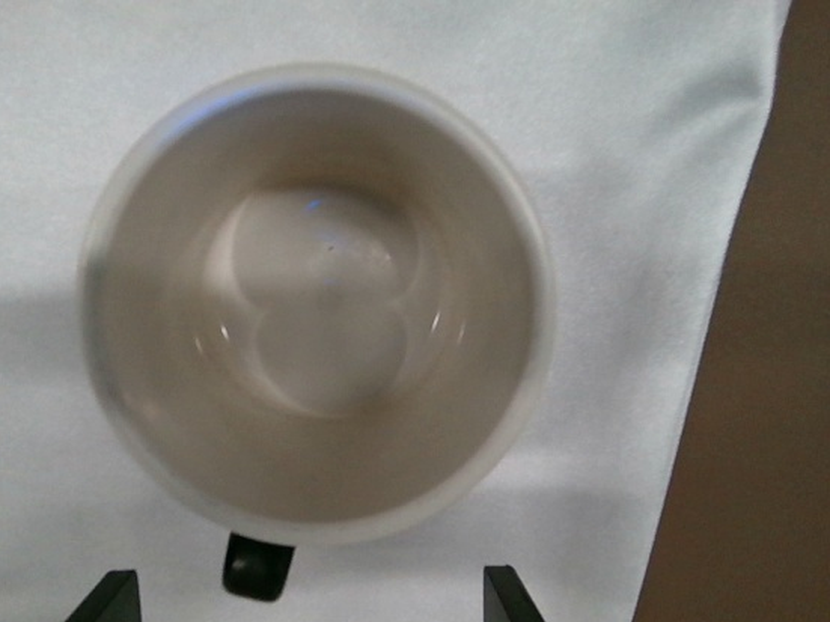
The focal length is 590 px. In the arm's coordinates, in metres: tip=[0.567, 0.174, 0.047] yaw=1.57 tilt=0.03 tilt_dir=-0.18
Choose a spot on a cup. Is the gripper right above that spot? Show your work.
Cup: pixel (315, 274)
Going straight down, the gripper lands at: (320, 515)
Error right in the picture ≈ 0.000 m
Error up in the picture ≈ 0.084 m
Picture right, in the arm's axes = (cos(yaw), sin(yaw)) = (cos(1.57), sin(1.57)) = (0.001, 1.000)
Picture up, in the arm's axes = (-sin(yaw), cos(yaw)) = (-1.000, 0.001)
Move = error right × picture right + error up × picture up = 0.000 × (0.001, 1.000) + 0.084 × (-1.000, 0.001) = (-0.084, 0.000) m
New position = tip + move = (0.567, 0.174) + (-0.084, 0.000) = (0.483, 0.174) m
Distance to move = √((-0.084)² + 0.000²) = 0.084 m
Lined up (within 0.02 m)? 0.084 ≥ 0.02, so no
